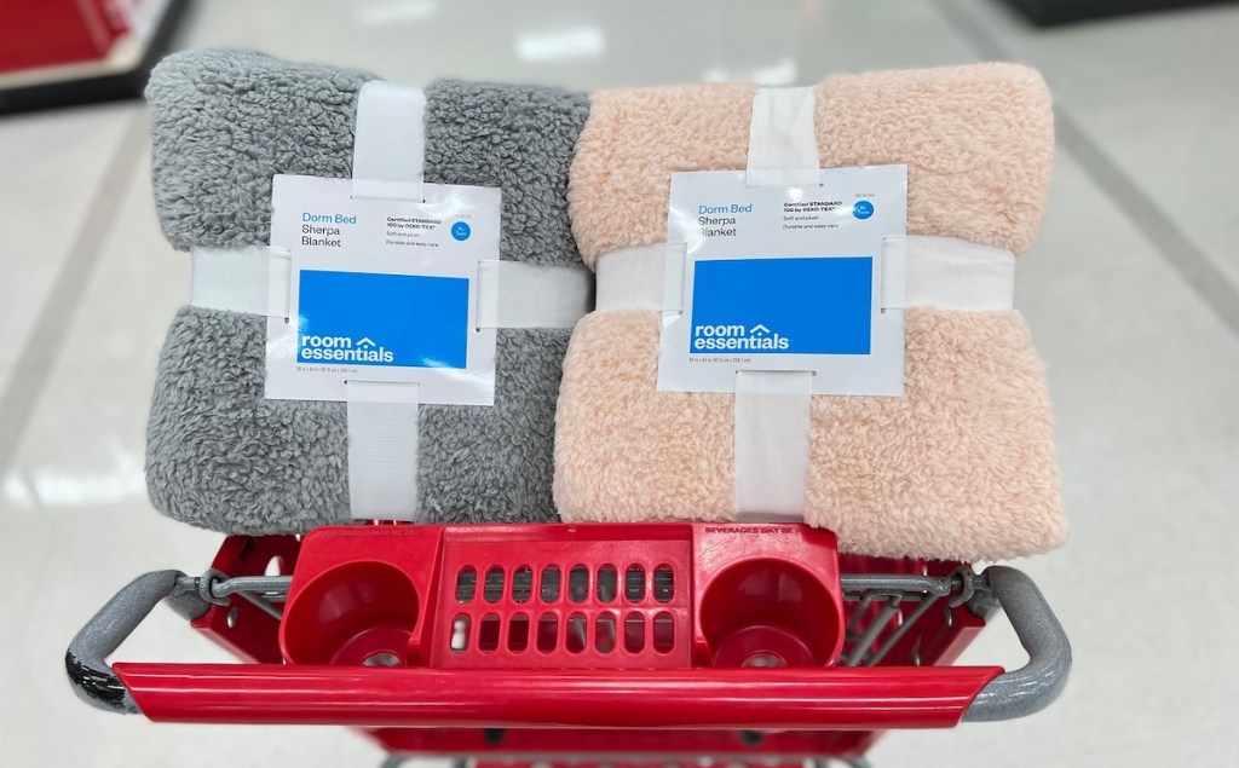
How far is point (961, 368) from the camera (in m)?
0.470
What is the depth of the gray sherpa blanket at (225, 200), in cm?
51.2
